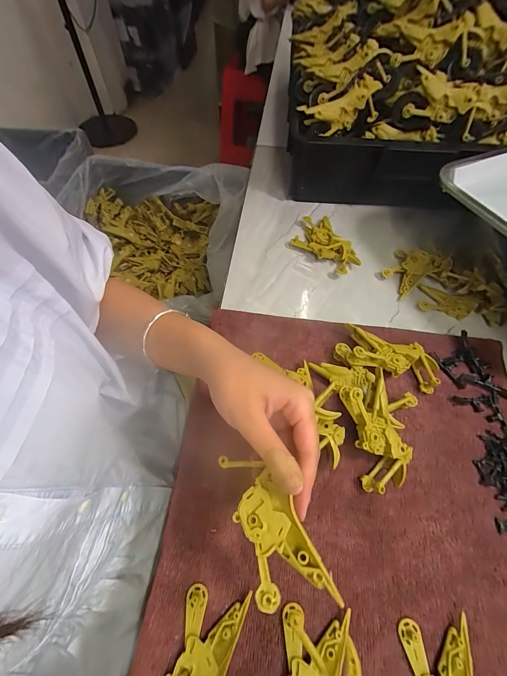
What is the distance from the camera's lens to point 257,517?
0.189 m

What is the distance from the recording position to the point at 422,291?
0.378m

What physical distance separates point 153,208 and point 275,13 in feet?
2.989

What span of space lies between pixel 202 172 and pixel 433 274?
543mm

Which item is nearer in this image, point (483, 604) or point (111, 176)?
point (483, 604)

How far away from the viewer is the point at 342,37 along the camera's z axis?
1.278 feet

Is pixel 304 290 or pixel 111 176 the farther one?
pixel 111 176

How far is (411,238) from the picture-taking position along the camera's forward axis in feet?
1.400

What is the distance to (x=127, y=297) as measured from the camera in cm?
28.0

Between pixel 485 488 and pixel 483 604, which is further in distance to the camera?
pixel 485 488

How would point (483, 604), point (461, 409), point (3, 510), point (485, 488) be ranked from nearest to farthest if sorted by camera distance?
point (3, 510), point (483, 604), point (485, 488), point (461, 409)

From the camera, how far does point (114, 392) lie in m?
0.259

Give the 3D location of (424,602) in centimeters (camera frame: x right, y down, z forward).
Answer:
(13.4, 20.7, 22.4)

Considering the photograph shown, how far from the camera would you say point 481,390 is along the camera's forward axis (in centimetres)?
30.4

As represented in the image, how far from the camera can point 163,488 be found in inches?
13.14

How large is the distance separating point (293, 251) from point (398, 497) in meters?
0.321

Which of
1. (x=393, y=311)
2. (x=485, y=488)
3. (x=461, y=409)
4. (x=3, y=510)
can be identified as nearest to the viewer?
(x=3, y=510)

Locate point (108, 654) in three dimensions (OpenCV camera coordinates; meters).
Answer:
(-0.152, 0.331, 0.300)

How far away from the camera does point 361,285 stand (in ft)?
1.270

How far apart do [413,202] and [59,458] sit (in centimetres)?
53.7

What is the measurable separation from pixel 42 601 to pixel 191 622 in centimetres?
10.5

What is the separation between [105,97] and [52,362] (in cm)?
247.0

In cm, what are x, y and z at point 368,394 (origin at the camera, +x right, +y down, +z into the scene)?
(11.1, 5.5, 27.6)
